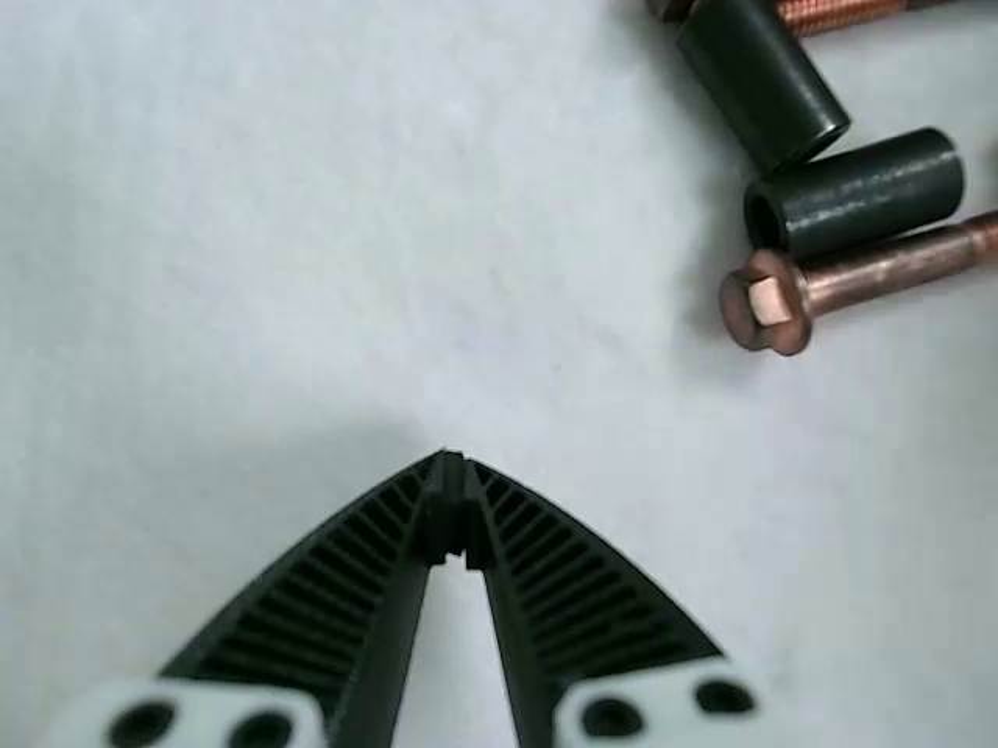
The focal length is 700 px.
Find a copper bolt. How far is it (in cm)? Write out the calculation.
Pixel: (774, 299)
Opposite edges: (723, 311), (961, 271)
Size in the image = √((961 - 723)² + (311 - 271)²) = 241 px
Real size ≈ 4.4 cm
Depth = focal length · real size / size in the image = 700 · 4.4 / 241 = 12.8 cm
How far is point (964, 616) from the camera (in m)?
0.129
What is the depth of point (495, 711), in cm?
13.1
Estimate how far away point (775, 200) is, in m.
0.125
